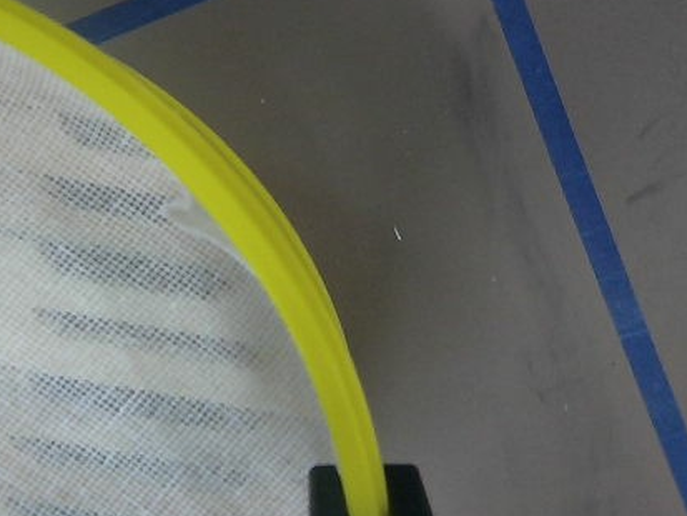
The spot at (398, 423) is less than 600 millimeters from camera, true? (yes/no)
yes
From the spot at (10, 162), how far is the spot at (411, 248), in mm?
144 millimeters
Find the depth of the spot at (207, 305). [mm]
150 millimeters
How far is the spot at (10, 162) from where the picture was taken, in mm?
146 millimeters
i need the depth for the spot at (651, 215)
[mm]
260 millimeters
Depth to the spot at (411, 248), please. [mm]
259 millimeters
At what distance from the camera does the spot at (9, 238) appear, in mm?
151 millimeters
